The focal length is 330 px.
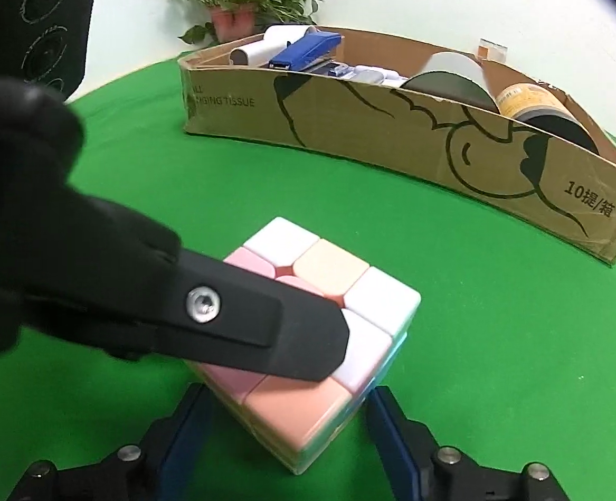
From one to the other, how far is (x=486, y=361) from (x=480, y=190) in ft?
0.447

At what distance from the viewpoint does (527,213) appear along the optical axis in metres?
0.206

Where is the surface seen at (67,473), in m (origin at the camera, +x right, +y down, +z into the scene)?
(-0.064, 0.056, 0.053)

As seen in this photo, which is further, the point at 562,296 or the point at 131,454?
the point at 562,296

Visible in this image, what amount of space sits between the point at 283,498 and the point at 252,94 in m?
0.271

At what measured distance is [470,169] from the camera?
0.692ft

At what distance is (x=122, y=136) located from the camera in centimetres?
33.5

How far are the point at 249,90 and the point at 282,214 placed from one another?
0.399 feet

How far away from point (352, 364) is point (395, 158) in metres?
0.193

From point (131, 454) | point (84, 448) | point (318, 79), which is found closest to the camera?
point (131, 454)

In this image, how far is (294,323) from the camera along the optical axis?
6.7 centimetres

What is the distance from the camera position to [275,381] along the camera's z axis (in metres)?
0.076

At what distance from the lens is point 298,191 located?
0.741ft

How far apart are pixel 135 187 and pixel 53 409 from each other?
0.616 feet

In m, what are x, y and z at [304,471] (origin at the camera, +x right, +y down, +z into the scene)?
(0.000, 0.080, 0.099)

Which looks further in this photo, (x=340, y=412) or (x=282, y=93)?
(x=282, y=93)

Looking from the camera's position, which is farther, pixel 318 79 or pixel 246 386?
pixel 318 79

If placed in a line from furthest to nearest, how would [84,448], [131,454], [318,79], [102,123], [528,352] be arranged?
[102,123] > [318,79] > [528,352] > [84,448] > [131,454]

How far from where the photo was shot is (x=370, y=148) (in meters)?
0.239

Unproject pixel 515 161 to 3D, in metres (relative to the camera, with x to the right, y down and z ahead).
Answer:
(0.144, -0.067, 0.188)

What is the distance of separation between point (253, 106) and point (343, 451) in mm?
255

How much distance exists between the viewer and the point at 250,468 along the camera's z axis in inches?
3.94

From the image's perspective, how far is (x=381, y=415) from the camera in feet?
0.309
